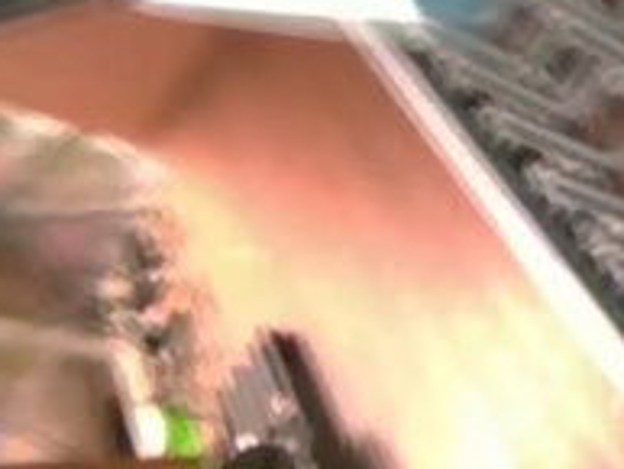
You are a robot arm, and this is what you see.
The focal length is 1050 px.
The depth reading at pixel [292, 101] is eighty-two centimetres.
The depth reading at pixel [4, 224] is three hundred seventeen centimetres.
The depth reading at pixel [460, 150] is fifty-nine centimetres.
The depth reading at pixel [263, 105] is eighty-five centimetres.
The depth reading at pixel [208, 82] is ninety-five centimetres.
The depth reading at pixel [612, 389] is forty-nine centimetres.
